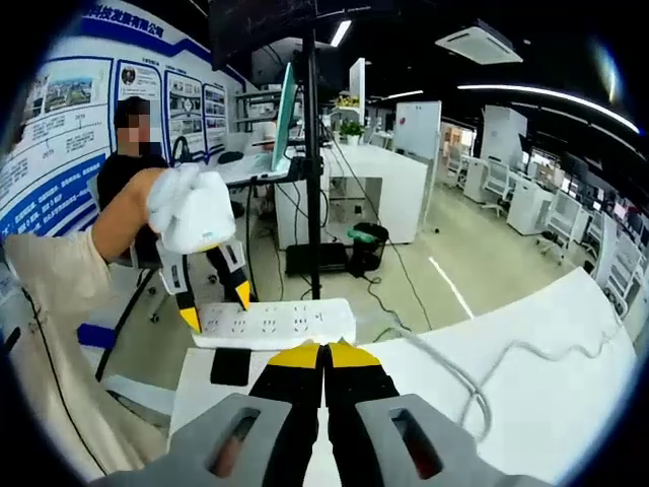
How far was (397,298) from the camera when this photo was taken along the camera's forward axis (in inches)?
52.18

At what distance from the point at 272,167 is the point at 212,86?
3.439 meters

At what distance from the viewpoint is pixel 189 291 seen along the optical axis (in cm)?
20.6

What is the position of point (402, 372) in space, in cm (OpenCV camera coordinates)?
(9.3, 15.1, 21.1)

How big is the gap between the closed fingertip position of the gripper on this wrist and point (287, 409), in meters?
0.080

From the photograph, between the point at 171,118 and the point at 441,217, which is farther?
the point at 441,217

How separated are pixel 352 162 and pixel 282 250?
3.074 feet

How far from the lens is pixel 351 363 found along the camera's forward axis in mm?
85

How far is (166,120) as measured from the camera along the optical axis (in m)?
1.439

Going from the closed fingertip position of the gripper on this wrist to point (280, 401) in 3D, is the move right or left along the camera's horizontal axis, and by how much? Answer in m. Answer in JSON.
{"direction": "left", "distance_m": 0.025}

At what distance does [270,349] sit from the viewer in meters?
0.243

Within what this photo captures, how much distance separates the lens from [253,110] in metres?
4.174

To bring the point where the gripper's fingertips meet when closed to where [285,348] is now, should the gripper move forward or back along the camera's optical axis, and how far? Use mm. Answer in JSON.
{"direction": "forward", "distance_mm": 118}

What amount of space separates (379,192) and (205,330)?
161.1 cm

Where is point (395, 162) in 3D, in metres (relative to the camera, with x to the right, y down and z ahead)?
(0.555, -0.646, 1.493)

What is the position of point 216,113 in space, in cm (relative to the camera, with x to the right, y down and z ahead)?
(-177.1, -220.2, 268.9)

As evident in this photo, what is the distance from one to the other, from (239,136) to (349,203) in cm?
167.7

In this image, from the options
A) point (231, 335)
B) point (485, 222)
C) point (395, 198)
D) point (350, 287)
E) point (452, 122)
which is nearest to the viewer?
point (231, 335)

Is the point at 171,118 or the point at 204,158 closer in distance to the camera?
the point at 171,118

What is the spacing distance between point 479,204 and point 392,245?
2612 mm

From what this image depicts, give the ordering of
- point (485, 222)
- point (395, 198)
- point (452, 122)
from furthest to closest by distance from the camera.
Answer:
point (452, 122) > point (485, 222) > point (395, 198)

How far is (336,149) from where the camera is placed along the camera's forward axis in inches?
75.50

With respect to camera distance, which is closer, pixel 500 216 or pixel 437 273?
pixel 437 273

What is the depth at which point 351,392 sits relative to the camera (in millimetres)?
64

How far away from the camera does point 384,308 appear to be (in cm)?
125.9

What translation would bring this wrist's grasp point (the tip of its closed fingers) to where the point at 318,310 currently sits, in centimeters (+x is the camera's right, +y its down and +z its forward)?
(-1.8, 3.4, 16.0)

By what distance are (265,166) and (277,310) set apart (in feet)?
1.193
